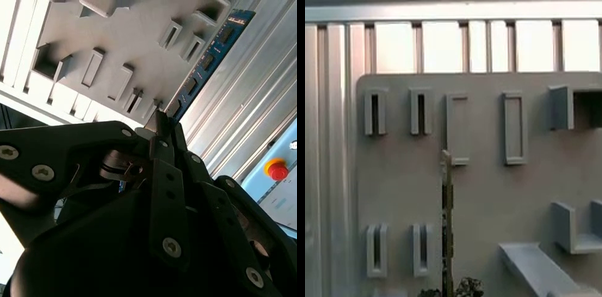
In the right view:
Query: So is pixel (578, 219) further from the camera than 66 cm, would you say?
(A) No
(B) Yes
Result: A
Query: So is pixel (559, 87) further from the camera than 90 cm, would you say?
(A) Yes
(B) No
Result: B
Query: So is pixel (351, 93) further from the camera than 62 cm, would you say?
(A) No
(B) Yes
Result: A
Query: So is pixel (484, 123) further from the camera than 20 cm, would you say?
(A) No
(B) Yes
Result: B
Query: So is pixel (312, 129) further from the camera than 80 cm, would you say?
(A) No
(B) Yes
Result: A
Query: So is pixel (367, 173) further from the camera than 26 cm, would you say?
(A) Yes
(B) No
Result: A
